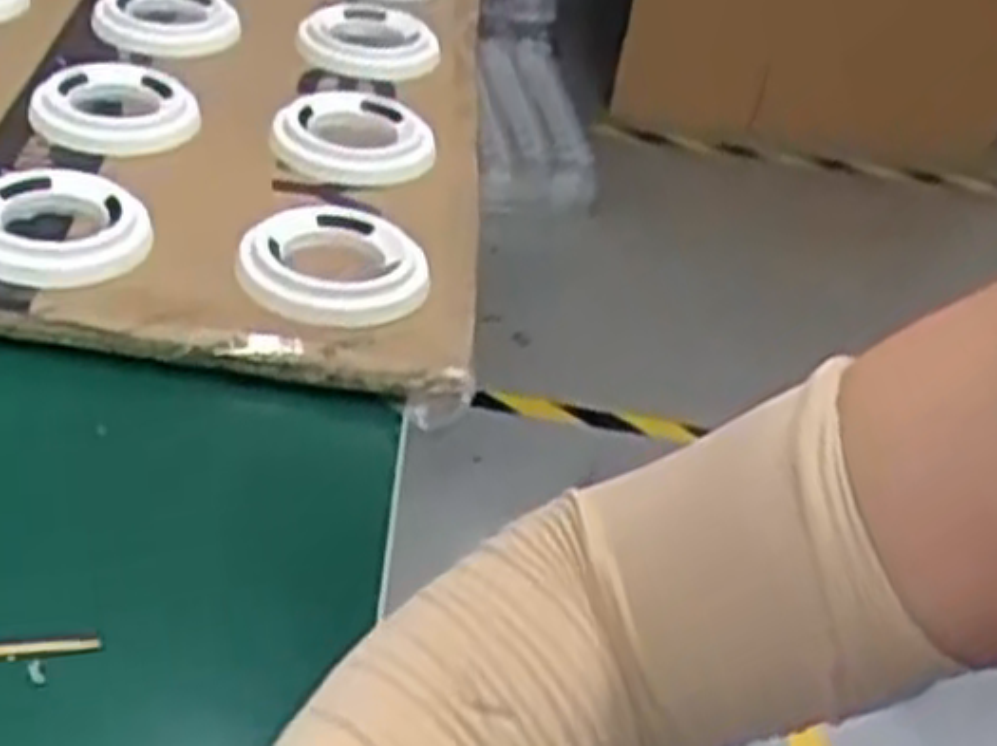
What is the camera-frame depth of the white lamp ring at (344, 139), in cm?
62.6
